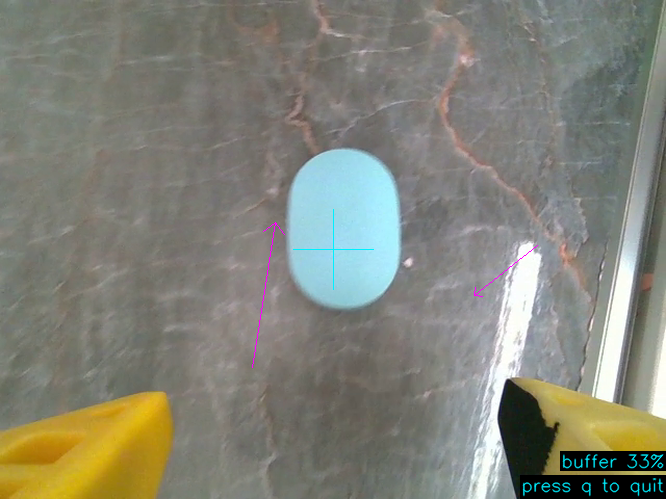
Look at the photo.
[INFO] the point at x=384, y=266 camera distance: 5.7 in
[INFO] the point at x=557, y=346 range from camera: 6.3 in
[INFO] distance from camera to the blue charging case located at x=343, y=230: 5.8 in
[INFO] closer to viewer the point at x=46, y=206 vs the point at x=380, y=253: the point at x=380, y=253
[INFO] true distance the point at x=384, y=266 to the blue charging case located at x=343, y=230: 0.8 in
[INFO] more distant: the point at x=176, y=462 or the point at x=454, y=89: the point at x=454, y=89
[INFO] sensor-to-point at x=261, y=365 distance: 6.4 in
